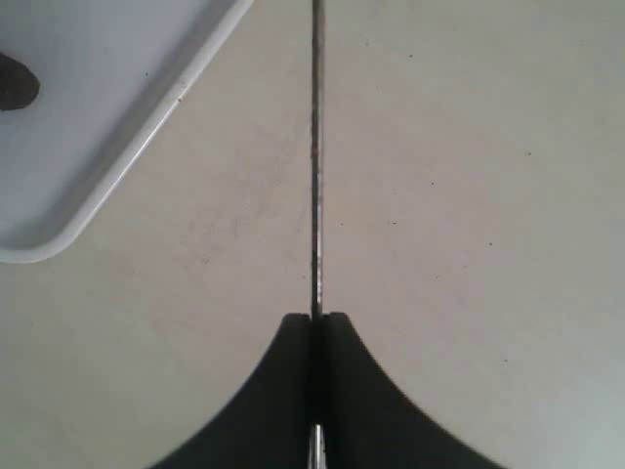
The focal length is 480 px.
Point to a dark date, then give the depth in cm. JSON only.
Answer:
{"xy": [15, 84], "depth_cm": 21.6}

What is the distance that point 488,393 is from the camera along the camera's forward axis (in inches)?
9.61

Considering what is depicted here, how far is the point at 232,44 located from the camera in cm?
23.8

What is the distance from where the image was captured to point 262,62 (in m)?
0.24

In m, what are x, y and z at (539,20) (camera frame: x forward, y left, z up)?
(0.246, -0.116, 0.099)

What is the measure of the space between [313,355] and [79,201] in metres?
0.17

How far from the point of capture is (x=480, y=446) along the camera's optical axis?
244 mm

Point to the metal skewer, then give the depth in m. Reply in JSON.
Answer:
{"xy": [315, 147], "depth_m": 0.239}

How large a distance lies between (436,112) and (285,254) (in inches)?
4.09

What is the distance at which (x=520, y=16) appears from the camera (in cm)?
24.6

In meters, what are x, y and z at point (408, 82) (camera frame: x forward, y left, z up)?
(0.242, -0.049, 0.066)

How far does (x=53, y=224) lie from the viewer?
229mm

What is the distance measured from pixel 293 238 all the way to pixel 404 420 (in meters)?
0.17

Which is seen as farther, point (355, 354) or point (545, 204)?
point (545, 204)

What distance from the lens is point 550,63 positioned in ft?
0.81

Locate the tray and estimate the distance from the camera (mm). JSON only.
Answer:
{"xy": [116, 126], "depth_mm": 234}

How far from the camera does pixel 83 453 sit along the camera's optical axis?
0.23 metres

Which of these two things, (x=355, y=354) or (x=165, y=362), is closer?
(x=355, y=354)

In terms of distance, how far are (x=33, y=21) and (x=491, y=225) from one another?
0.802 feet
